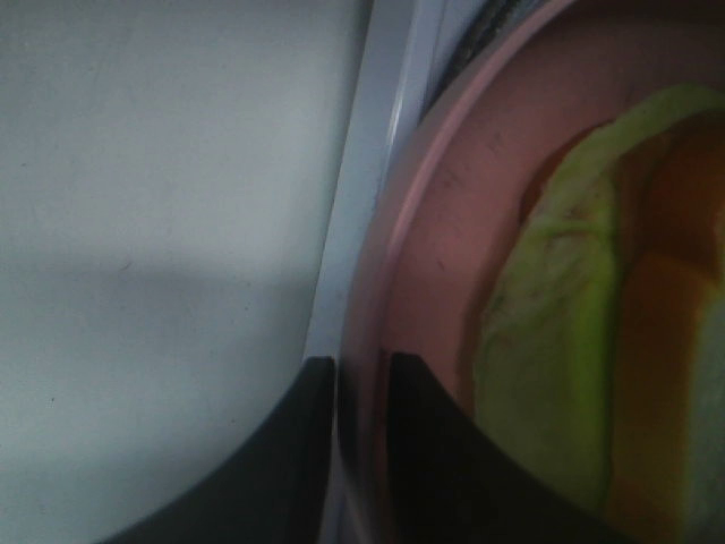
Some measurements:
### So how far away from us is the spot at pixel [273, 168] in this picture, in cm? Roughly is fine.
approximately 18 centimeters

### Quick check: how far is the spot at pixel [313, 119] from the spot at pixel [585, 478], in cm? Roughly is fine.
approximately 13 centimeters

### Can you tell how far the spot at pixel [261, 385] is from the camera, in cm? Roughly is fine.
approximately 19 centimeters

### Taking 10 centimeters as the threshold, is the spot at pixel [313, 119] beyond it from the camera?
yes

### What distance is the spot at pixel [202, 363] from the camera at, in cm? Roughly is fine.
approximately 19 centimeters

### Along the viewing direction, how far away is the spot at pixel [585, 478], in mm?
approximately 129 millimeters

